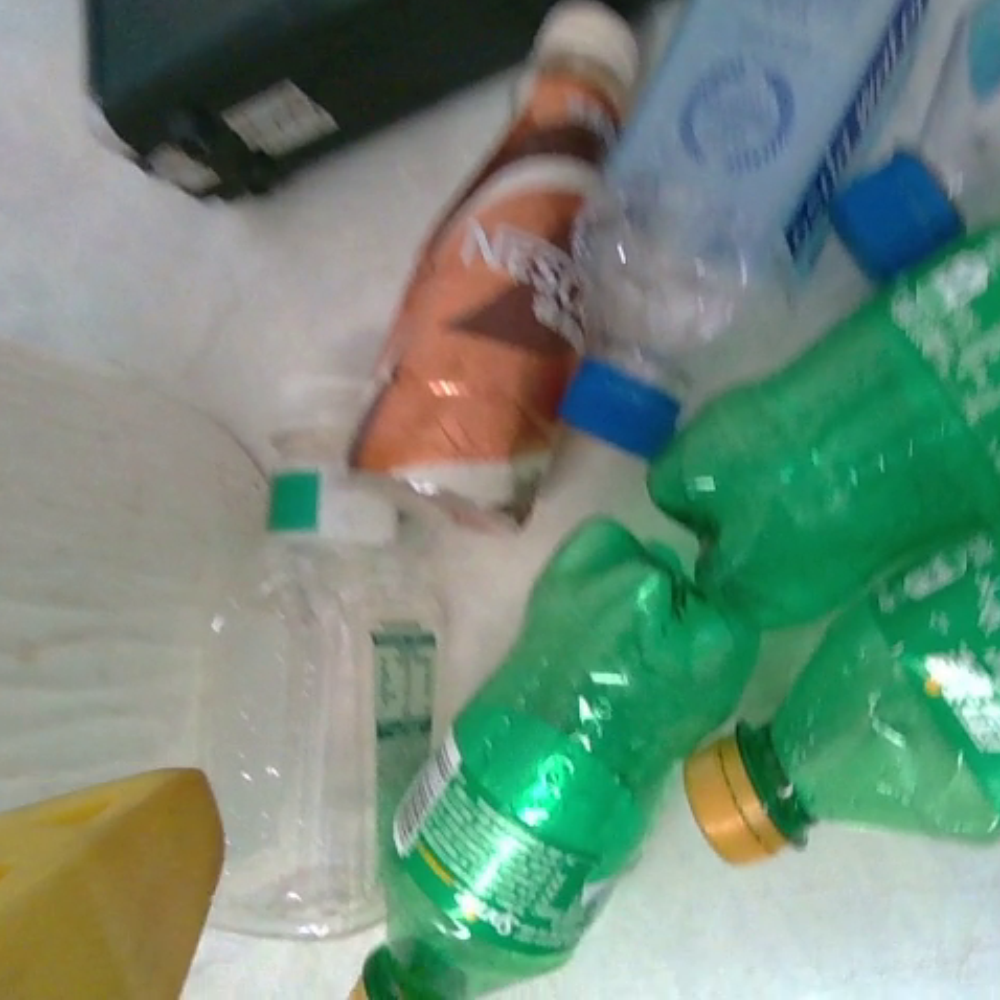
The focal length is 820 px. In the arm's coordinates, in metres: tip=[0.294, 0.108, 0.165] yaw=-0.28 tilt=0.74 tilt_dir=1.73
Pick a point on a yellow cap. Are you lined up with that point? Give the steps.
Yellow cap: at (731, 802)
Spot straight below the gripper: (779, 736)
Offset right in the picture ≈ -0.011 m
Offset up in the picture ≈ -0.015 m
Picture right, in the arm's axes = (cos(yaw), sin(yaw)) = (cos(-0.28), sin(-0.28)) = (0.961, -0.276)
Picture up, in the arm's axes = (-sin(yaw), cos(yaw)) = (0.276, 0.961)
Move = offset right × picture right + offset up × picture up = -0.011 × (0.961, -0.276) + (-0.015) × (0.276, 0.961) = (-0.015, -0.011) m
Goal = tip + move = (0.294, 0.108) + (-0.015, -0.011) = (0.279, 0.097) m
Distance to move = √((-0.015)² + (-0.011)²) = 0.019 m
Lined up (within 0.02 m)? 0.019 < 0.02, so yes
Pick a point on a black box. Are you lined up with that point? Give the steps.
Black box: at (254, 78)
Spot straight below the gripper: (779, 736)
Offset right in the picture ≈ -0.157 m
Offset up in the picture ≈ 0.209 m
Picture right, in the arm's axes = (cos(yaw), sin(yaw)) = (cos(-0.28), sin(-0.28)) = (0.961, -0.276)
Picture up, in the arm's axes = (-sin(yaw), cos(yaw)) = (0.276, 0.961)
Move = offset right × picture right + offset up × picture up = -0.157 × (0.961, -0.276) + 0.209 × (0.276, 0.961) = (-0.093, 0.244) m
Goal = tip + move = (0.294, 0.108) + (-0.093, 0.244) = (0.201, 0.352) m
Distance to move = √((-0.093)² + 0.244²) = 0.261 m
Lined up (within 0.02 m)? 0.261 ≥ 0.02, so no
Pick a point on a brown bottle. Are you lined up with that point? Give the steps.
Brown bottle: at (471, 329)
Spot straight below the gripper: (779, 736)
Offset right in the picture ≈ -0.072 m
Offset up in the picture ≈ 0.105 m
Picture right, in the arm's axes = (cos(yaw), sin(yaw)) = (cos(-0.28), sin(-0.28)) = (0.961, -0.276)
Picture up, in the arm's axes = (-sin(yaw), cos(yaw)) = (0.276, 0.961)
Move = offset right × picture right + offset up × picture up = -0.072 × (0.961, -0.276) + 0.105 × (0.276, 0.961) = (-0.040, 0.121) m
Goal = tip + move = (0.294, 0.108) + (-0.040, 0.121) = (0.254, 0.229) m
Distance to move = √((-0.040)² + 0.121²) = 0.127 m
Lined up (within 0.02 m)? 0.127 ≥ 0.02, so no
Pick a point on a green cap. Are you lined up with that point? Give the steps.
Green cap: at (298, 503)
Spot straight below the gripper: (779, 736)
Offset right in the picture ≈ -0.140 m
Offset up in the picture ≈ 0.067 m
Picture right, in the arm's axes = (cos(yaw), sin(yaw)) = (cos(-0.28), sin(-0.28)) = (0.961, -0.276)
Picture up, in the arm's axes = (-sin(yaw), cos(yaw)) = (0.276, 0.961)
Move = offset right × picture right + offset up × picture up = -0.140 × (0.961, -0.276) + 0.067 × (0.276, 0.961) = (-0.116, 0.103) m
Goal = tip + move = (0.294, 0.108) + (-0.116, 0.103) = (0.178, 0.211) m
Distance to move = √((-0.116)² + 0.103²) = 0.155 m
Lined up (within 0.02 m)? 0.155 ≥ 0.02, so no
